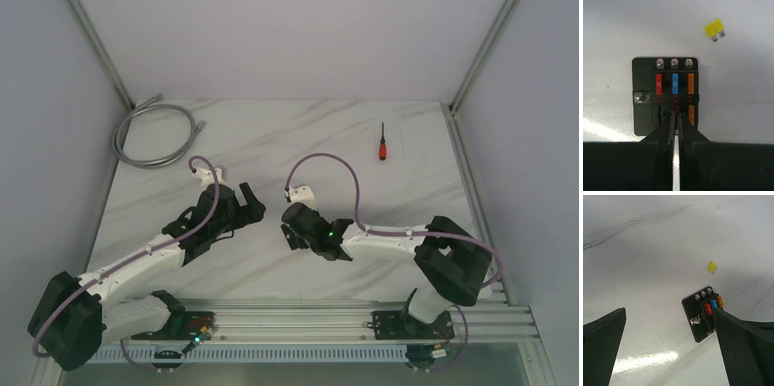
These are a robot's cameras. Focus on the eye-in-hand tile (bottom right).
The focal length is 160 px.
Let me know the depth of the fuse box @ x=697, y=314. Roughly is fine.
approx. 11 inches
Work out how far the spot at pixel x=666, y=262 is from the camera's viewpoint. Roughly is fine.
approx. 10 inches
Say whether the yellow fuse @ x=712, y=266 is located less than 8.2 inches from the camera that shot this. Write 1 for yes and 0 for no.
0
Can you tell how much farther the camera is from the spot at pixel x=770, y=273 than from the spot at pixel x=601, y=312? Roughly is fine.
approx. 8 inches
